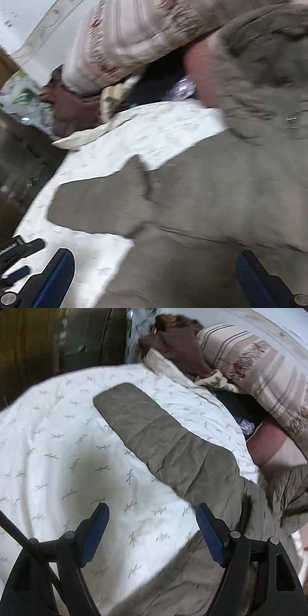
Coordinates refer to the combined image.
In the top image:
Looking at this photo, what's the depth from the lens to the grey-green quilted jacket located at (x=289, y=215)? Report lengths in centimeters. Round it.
25 centimeters
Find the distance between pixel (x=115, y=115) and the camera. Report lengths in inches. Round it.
30 inches
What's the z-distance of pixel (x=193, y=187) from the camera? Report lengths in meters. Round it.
0.37 meters
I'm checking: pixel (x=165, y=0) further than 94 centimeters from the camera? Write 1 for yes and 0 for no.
0
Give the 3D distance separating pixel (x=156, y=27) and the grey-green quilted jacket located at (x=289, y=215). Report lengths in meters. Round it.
0.50 meters
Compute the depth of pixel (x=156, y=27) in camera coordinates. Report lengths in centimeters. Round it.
51 centimeters
